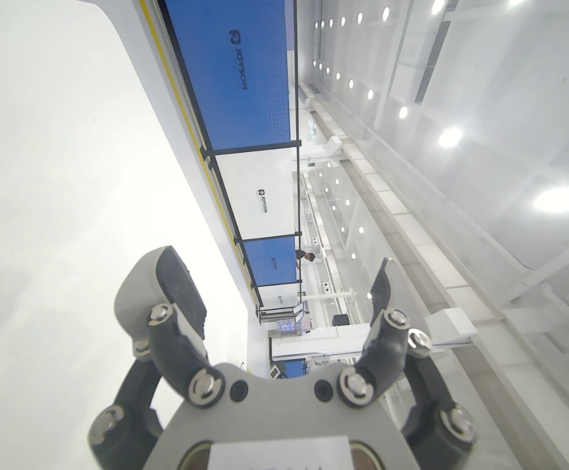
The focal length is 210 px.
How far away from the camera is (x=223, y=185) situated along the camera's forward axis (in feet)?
7.84

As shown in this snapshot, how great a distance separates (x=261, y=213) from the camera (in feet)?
8.81

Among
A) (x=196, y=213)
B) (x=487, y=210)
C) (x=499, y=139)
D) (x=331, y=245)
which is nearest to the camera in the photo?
(x=196, y=213)

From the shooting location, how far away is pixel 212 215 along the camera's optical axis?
225.2 centimetres

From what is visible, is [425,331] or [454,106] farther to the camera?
[454,106]

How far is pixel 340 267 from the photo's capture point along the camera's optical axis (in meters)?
5.52

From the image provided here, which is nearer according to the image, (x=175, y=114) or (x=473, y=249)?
(x=175, y=114)

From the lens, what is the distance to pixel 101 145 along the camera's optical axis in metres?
0.25

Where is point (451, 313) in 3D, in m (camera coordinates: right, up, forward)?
(2.286, -0.874, 2.671)

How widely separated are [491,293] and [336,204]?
154.04 inches

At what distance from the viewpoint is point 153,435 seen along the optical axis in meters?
0.07

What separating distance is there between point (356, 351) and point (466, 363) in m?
1.55

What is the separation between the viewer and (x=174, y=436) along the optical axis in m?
0.05

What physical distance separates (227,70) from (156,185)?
1.96m

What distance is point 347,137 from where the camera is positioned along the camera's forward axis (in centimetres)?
564.1

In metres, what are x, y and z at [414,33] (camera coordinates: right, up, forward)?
(2.055, 3.338, 2.985)

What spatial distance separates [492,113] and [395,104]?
1898 millimetres

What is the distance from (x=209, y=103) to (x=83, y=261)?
2.17 m

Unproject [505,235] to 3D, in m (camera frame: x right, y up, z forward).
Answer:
(2.831, 0.160, 2.459)

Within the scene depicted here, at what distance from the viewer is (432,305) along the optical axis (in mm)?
3365

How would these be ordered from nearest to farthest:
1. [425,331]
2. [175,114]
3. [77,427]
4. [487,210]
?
[425,331]
[77,427]
[175,114]
[487,210]

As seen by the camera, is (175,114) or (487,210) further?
(487,210)

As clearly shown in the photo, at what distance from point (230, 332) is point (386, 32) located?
5.42 m
